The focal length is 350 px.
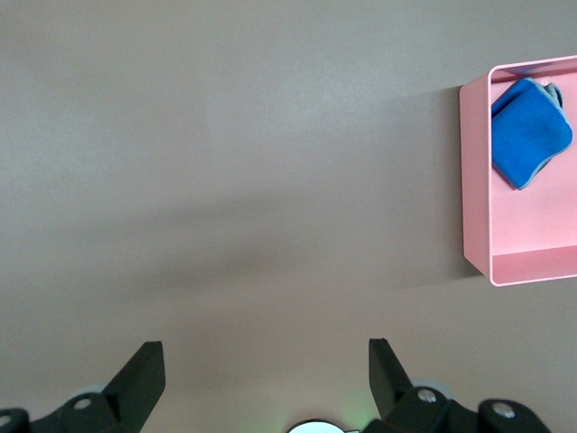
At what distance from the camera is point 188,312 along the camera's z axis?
0.640 m

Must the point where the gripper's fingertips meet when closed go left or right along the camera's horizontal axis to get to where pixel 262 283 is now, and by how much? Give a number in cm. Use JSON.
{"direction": "left", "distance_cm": 4.0}

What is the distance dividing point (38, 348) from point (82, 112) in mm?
449

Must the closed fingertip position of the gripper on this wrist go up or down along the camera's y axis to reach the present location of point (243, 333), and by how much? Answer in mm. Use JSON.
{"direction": "down", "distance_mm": 155}

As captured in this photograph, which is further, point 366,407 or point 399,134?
point 366,407

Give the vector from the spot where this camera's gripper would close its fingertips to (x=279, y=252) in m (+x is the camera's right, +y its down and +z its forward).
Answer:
(-0.008, 0.001, 0.455)

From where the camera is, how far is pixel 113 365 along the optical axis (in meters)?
0.660

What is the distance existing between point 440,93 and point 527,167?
18.5 cm

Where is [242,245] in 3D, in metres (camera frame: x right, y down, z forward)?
(-0.084, 0.049, 0.616)

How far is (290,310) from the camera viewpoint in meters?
0.641

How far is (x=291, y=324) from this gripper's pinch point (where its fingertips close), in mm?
502

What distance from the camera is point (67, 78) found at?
22.00 inches

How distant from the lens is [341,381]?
67.2 cm

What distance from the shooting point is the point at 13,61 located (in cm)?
55.4

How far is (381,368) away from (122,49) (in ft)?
2.011

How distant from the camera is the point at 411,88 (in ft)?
1.859

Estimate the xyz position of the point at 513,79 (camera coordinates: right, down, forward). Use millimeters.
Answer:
(355, -220, 551)

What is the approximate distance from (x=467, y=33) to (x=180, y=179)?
20.61 inches

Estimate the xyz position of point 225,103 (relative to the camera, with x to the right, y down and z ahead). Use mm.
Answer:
(-106, -187, 568)

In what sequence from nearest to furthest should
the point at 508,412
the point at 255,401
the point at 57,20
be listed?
the point at 508,412 < the point at 57,20 < the point at 255,401

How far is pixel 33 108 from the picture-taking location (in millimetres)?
568

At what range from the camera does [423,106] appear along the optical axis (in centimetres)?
57.2

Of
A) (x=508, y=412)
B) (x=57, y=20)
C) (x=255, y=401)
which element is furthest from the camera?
(x=255, y=401)

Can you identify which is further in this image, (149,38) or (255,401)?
(255,401)

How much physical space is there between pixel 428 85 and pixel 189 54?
389mm

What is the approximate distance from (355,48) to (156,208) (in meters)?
0.424

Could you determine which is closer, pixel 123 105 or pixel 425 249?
pixel 123 105
